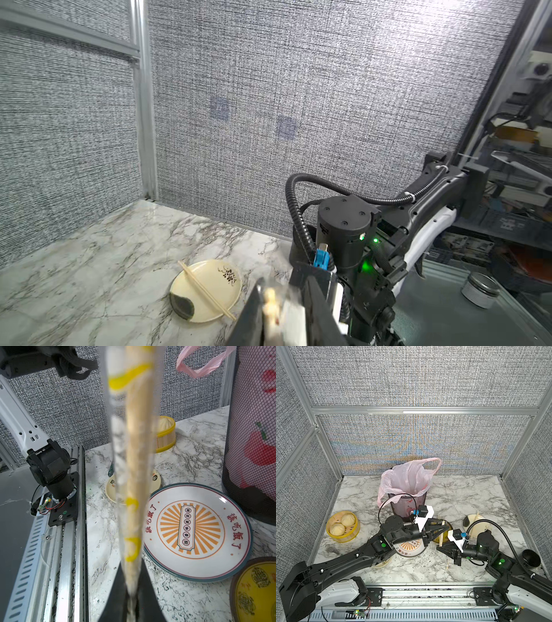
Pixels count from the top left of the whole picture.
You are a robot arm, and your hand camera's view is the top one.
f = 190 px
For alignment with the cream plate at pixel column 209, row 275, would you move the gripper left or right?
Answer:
left
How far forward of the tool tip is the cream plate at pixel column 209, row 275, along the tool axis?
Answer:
10.0 inches
